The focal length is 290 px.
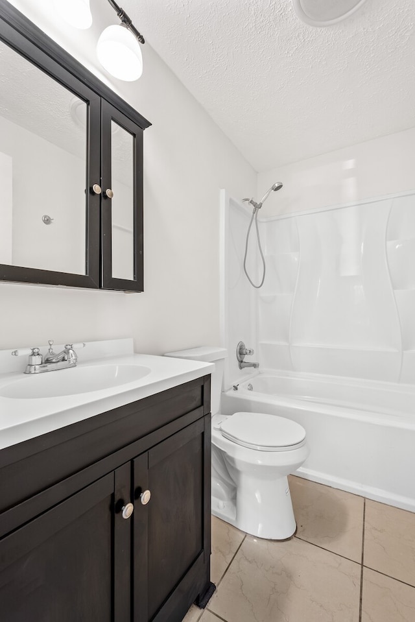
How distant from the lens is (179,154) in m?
1.71

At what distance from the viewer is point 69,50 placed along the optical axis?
43.9 inches

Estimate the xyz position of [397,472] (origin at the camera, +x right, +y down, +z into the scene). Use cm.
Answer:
(104, 88, 159)

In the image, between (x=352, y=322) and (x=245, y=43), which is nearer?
(x=245, y=43)

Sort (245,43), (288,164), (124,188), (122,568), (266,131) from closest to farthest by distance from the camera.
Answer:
(122,568) → (124,188) → (245,43) → (266,131) → (288,164)

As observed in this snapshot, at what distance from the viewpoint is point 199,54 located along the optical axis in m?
1.54

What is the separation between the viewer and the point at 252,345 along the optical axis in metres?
2.69

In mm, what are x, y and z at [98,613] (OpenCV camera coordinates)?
(-244, 678, 654)

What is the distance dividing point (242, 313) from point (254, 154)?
1.36 meters

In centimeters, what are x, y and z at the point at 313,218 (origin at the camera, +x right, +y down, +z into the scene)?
(93, -81, 255)

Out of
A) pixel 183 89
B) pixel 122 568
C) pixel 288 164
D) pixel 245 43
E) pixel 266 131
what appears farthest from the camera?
pixel 288 164

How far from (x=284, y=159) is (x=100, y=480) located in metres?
2.74

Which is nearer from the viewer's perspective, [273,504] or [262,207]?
[273,504]

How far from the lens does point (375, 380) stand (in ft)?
7.42

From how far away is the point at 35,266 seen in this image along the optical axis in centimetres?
96

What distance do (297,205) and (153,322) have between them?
6.14ft

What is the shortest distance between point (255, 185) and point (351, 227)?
0.97m

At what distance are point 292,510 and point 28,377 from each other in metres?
1.42

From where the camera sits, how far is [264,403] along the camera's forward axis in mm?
1924

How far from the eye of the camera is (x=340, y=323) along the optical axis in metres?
2.43

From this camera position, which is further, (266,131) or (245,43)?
(266,131)

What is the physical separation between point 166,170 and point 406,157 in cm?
187

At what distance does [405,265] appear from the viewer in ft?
7.22
